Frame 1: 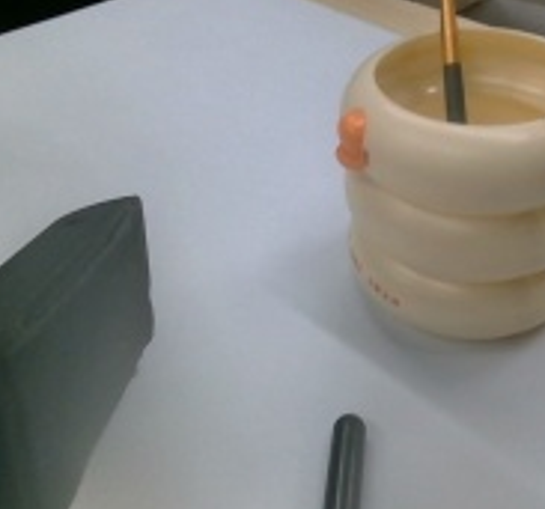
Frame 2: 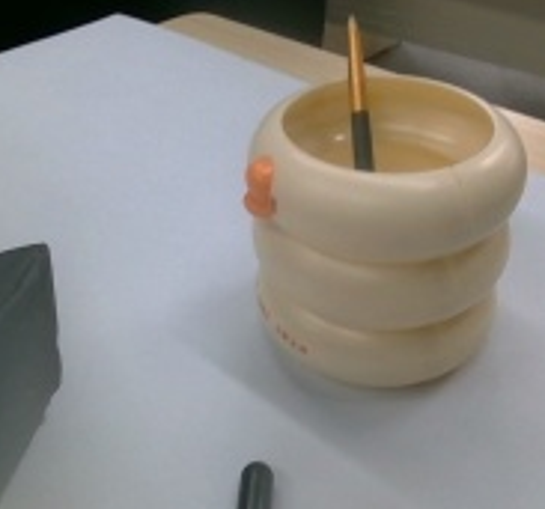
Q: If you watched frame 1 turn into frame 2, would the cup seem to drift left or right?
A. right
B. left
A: B
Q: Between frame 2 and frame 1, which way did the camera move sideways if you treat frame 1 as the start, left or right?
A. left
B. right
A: B
